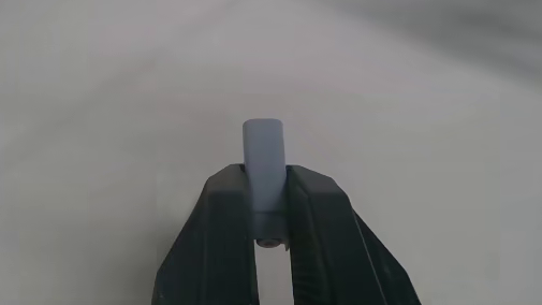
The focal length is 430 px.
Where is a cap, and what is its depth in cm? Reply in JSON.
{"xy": [264, 162], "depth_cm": 9.2}
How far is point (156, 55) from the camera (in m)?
0.207
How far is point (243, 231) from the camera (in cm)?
6.9
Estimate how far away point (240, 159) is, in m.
0.136
